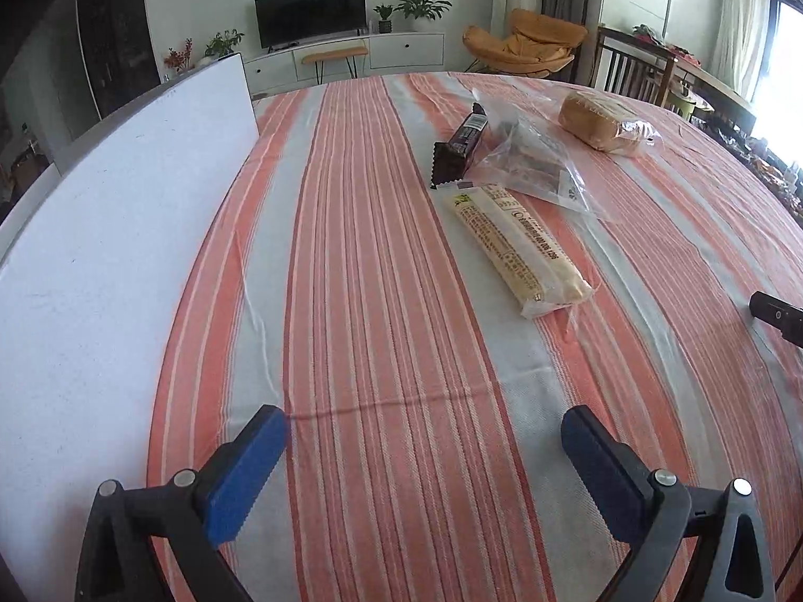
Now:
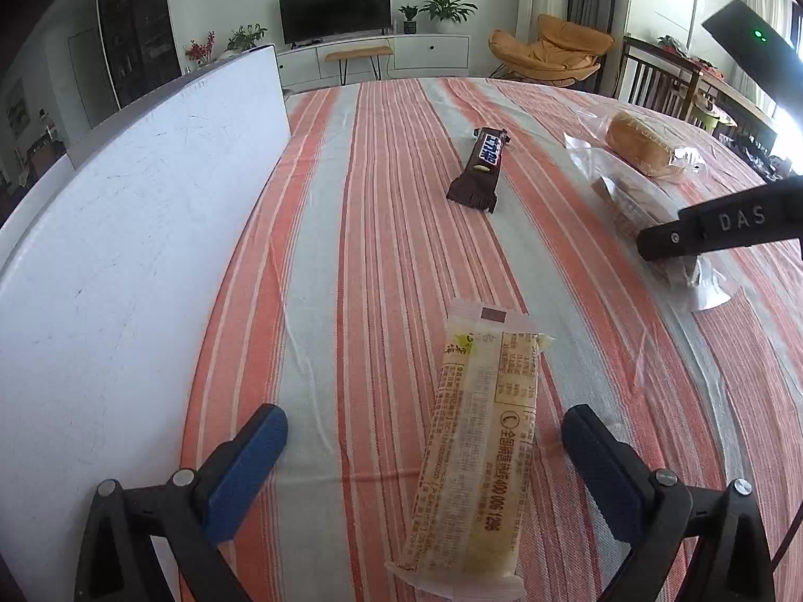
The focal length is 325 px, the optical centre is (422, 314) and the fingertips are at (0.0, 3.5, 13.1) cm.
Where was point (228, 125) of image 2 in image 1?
[199, 128]
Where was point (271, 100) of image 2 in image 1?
[238, 105]
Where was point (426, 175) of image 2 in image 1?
[377, 164]
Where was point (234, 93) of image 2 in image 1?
[203, 100]
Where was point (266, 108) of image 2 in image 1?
[234, 111]
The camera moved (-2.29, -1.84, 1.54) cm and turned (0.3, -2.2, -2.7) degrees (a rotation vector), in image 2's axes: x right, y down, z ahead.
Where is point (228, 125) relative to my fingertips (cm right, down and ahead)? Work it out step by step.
In image 1: (199, 128)
Lens distortion: too large to triangulate
Estimated depth ≈ 14.4 cm
Right of the camera ≈ -11.7 cm
Down from the camera ≈ -11.3 cm
Offset = (right, down, depth) - fingertips = (-11.7, -11.3, 14.4) - (0.0, 3.5, 13.1) = (-11.7, -14.8, 1.3) cm
Is that point where the fingertips would close? no
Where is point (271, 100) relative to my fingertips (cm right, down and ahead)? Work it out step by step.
In image 1: (238, 105)
Lens distortion: too large to triangulate
Estimated depth ≈ 20.2 cm
Right of the camera ≈ -12.4 cm
Down from the camera ≈ -17.5 cm
Offset = (right, down, depth) - fingertips = (-12.4, -17.5, 20.2) - (0.0, 3.5, 13.1) = (-12.4, -21.0, 7.1) cm
Is that point where the fingertips would close? no
